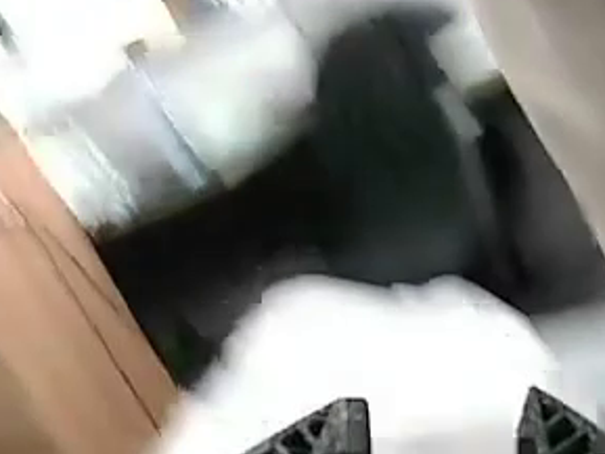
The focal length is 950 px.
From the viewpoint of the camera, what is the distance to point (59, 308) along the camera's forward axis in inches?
74.65

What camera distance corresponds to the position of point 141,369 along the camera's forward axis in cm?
198.6

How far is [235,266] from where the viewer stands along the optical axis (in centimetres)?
210.3

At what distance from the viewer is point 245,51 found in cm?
217.6

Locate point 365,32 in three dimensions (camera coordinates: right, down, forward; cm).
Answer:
(11.7, -36.2, 178.1)

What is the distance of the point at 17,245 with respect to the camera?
1863 mm

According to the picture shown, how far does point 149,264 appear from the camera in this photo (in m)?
2.172

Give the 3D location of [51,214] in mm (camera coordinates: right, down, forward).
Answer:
(-486, -23, 1928)

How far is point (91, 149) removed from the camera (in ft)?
7.475

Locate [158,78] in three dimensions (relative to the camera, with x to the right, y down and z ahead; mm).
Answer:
(-328, -340, 2251)

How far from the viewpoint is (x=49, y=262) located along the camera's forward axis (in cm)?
189.9

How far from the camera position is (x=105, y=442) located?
1893 mm
